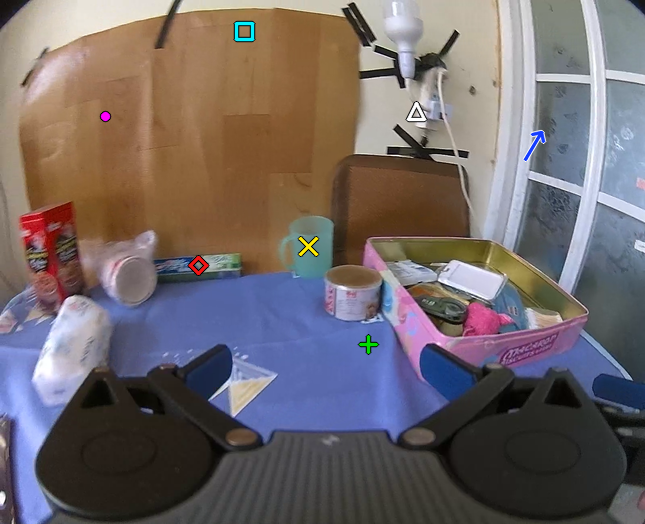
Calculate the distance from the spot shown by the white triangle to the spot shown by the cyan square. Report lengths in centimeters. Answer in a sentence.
As the crow flies, the spot shown by the white triangle to the spot shown by the cyan square is 38.4 cm.
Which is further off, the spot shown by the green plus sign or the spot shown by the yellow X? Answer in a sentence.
Between the spot shown by the green plus sign and the spot shown by the yellow X, the object deeper in the scene is the spot shown by the yellow X.
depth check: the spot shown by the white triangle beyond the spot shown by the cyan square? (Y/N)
Y
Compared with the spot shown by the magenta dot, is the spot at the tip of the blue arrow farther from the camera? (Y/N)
Y
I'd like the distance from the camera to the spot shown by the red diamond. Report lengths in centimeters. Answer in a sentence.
Looking through the camera, the spot shown by the red diamond is about 50.3 cm away.
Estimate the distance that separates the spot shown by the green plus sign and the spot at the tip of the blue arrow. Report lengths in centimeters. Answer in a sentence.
The Euclidean distance from the spot shown by the green plus sign to the spot at the tip of the blue arrow measures 65.7 cm.
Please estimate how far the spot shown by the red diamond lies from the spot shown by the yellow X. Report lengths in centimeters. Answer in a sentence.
The segment joining the spot shown by the red diamond and the spot shown by the yellow X has a length of 20.2 cm.
